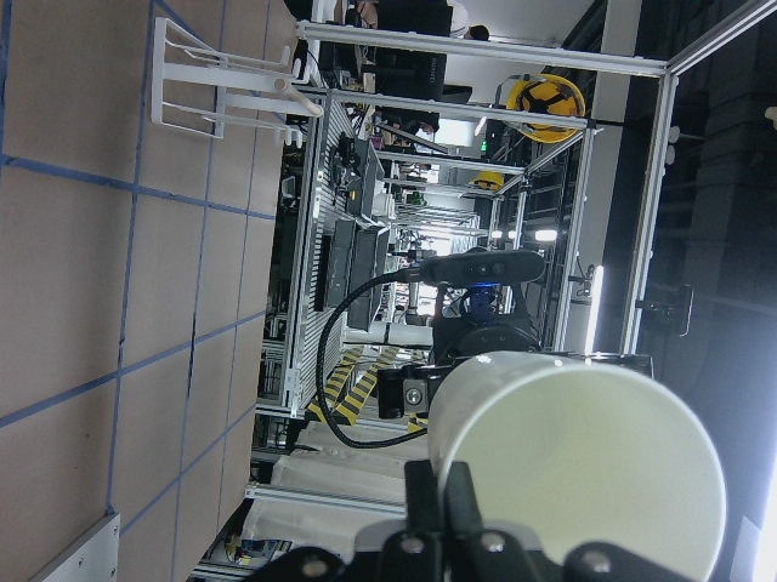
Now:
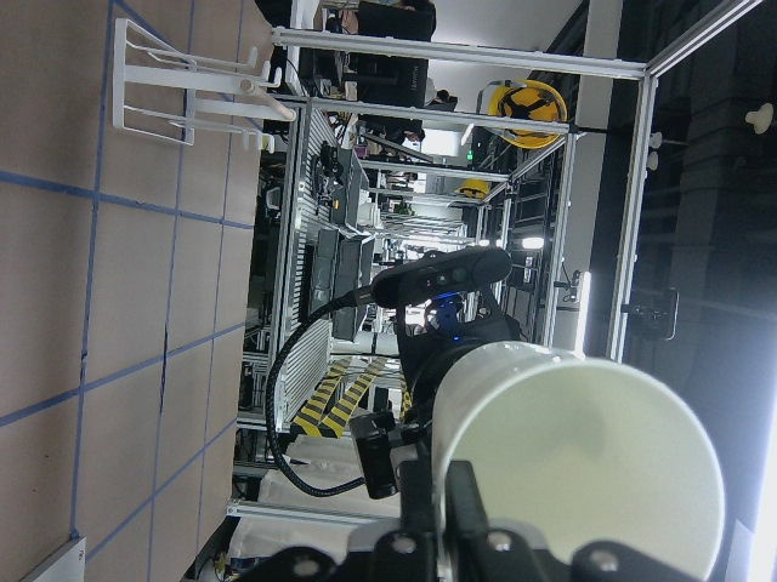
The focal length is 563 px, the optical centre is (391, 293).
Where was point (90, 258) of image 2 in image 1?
[129, 248]
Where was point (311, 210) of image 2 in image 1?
[328, 200]
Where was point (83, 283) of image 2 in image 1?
[122, 272]
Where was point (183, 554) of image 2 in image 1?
[205, 534]
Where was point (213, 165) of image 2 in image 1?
[239, 158]
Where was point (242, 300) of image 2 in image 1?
[263, 289]
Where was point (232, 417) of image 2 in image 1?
[251, 403]
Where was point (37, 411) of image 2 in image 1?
[80, 393]
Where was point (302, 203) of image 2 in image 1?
[320, 193]
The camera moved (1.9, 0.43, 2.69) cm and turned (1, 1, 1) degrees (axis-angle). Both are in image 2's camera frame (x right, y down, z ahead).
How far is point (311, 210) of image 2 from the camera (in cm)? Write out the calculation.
Match in image 1: (328, 200)
Lens distortion: small
Without the rotation = (328, 200) rotated by (-1, -1, -1) degrees = (317, 211)
Shift in x = 317 − 311 = 6 px, too small to triangulate
Depth ≈ 206.0 cm
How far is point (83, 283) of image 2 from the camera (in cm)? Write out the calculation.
Match in image 1: (122, 272)
Lens distortion: small
Without the rotation = (122, 272) rotated by (-1, -1, -1) degrees = (110, 287)
Shift in x = 110 − 83 = 27 px
Pixels from centre = 110 − 391 = -281 px
Depth = (focal length × move right − pixels from centre × move ahead) ÷ shift = (563 × 1.9 − (-281) × 2.69) ÷ 27 = (1069.7 − (-755.89)) ÷ 27 = 1825.59 ÷ 27 = 67.6 cm
